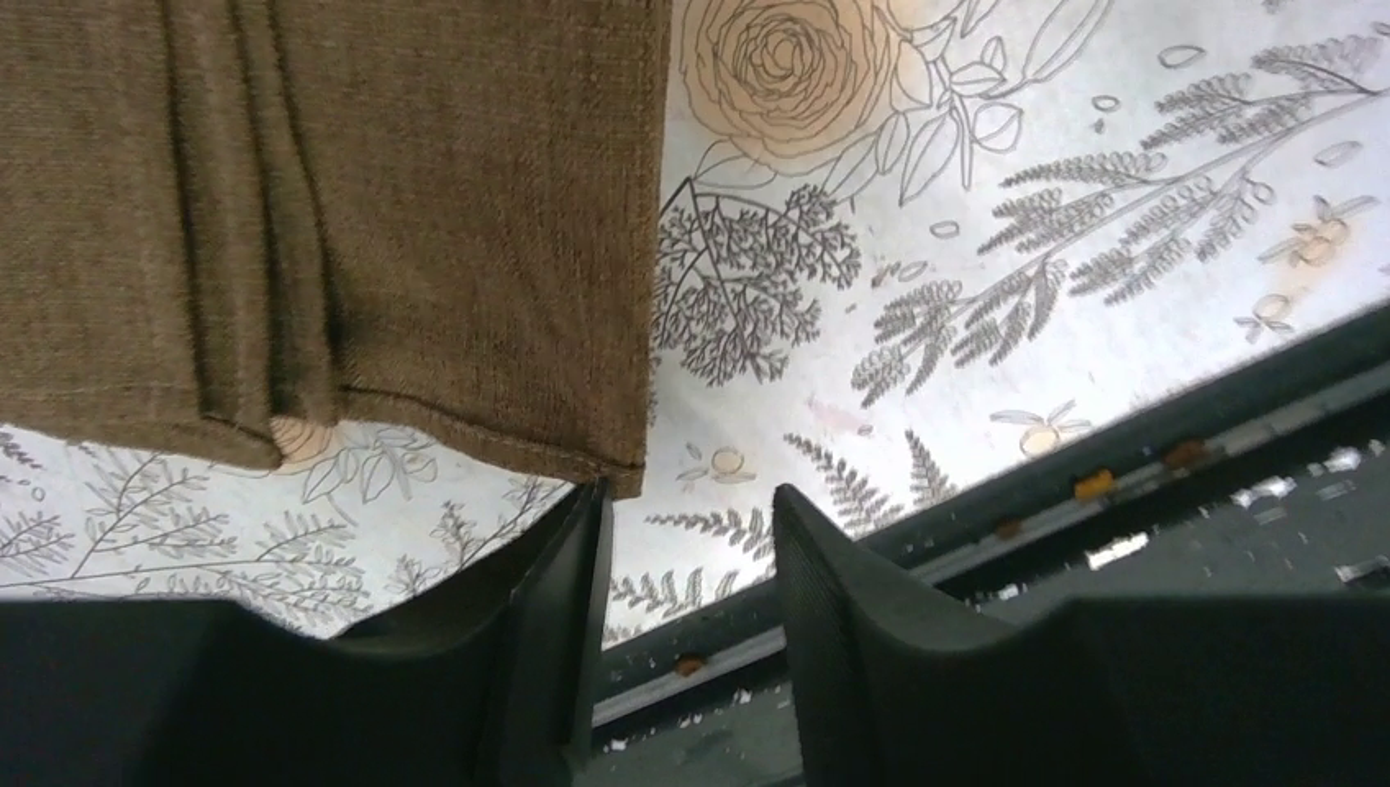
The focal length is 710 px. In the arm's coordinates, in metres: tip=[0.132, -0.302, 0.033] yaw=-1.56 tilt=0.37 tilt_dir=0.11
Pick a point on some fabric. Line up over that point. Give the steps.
Fabric: at (330, 187)
Where the gripper would land: (693, 432)
Offset right in the picture ≈ -0.070 m
Offset up in the picture ≈ 0.059 m
Picture right, in the arm's axes = (cos(yaw), sin(yaw)) = (cos(-1.56), sin(-1.56)) = (0.011, -1.000)
Picture up, in the arm's axes = (-sin(yaw), cos(yaw)) = (1.000, 0.011)
Move = offset right × picture right + offset up × picture up = -0.070 × (0.011, -1.000) + 0.059 × (1.000, 0.011) = (0.058, 0.071) m
New position = tip + move = (0.132, -0.302) + (0.058, 0.071) = (0.190, -0.231) m
Length of the move = √(0.058² + 0.071²) = 0.092 m
Already lined up (within 0.02 m)? 0.092 ≥ 0.02, so no
